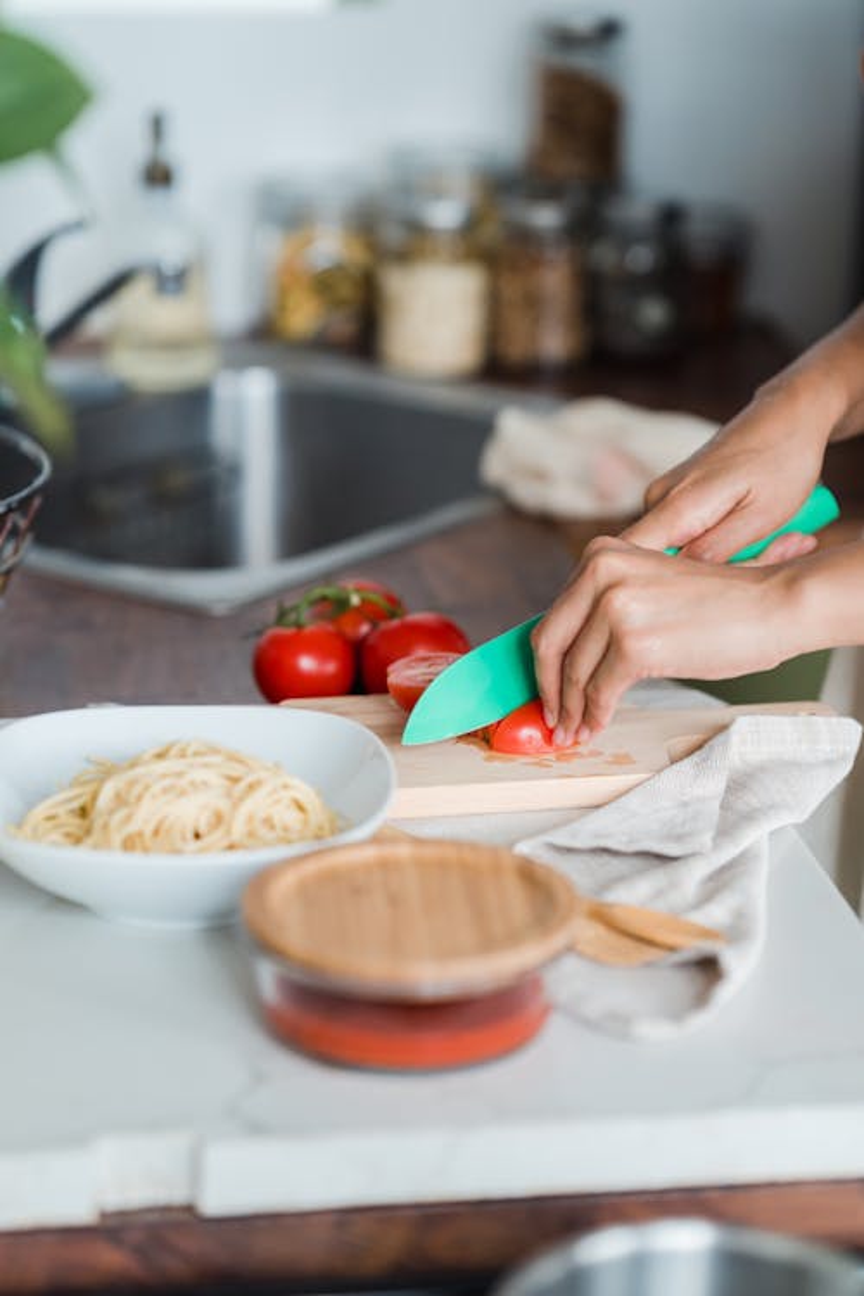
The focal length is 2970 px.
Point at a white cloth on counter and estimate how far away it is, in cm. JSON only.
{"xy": [679, 857], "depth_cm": 159.7}
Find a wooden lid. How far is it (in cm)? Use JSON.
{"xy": [410, 916], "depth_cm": 140.3}
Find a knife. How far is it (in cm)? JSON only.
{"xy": [514, 657], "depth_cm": 170.7}
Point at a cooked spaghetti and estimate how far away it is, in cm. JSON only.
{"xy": [180, 806], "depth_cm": 150.1}
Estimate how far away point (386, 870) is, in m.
1.45
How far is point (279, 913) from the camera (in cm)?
139.4
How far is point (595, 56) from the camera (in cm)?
302.1
